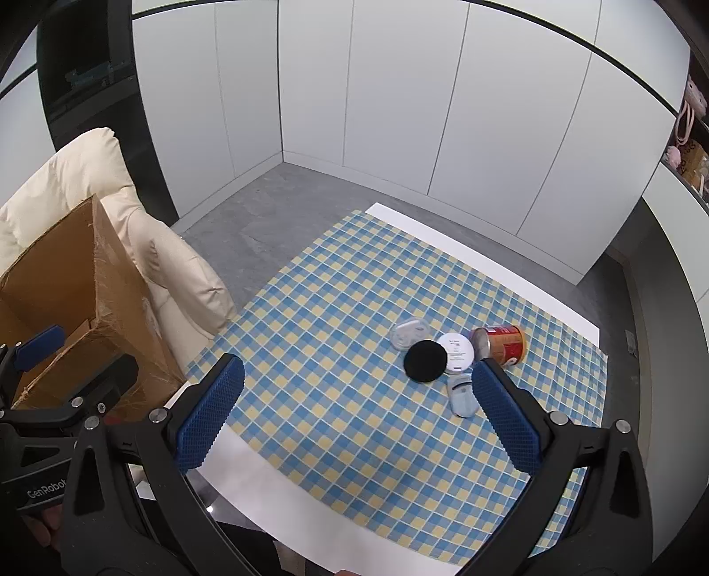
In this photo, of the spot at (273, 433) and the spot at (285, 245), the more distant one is the spot at (285, 245).
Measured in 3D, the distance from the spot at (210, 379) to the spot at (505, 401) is 0.100m.
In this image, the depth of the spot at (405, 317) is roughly 0.370m.
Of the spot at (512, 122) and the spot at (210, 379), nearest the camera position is the spot at (210, 379).
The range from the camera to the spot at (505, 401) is 0.073m.
